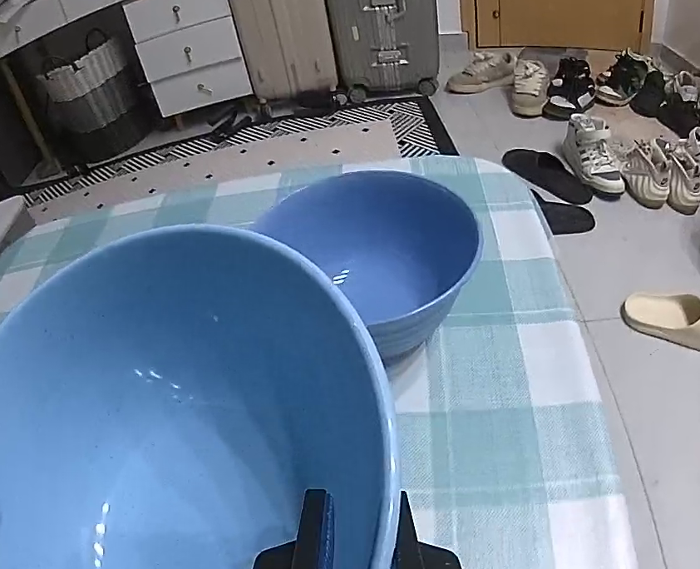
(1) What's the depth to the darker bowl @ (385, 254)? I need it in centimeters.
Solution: Looks like 43.0 centimeters.
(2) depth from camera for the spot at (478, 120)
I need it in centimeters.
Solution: That's 157.5 centimeters.
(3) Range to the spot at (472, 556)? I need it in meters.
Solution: 0.272 meters.
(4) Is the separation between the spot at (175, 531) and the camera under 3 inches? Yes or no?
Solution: no
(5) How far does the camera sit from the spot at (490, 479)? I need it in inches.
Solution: Close to 12.1 inches.
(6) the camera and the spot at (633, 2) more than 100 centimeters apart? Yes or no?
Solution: yes
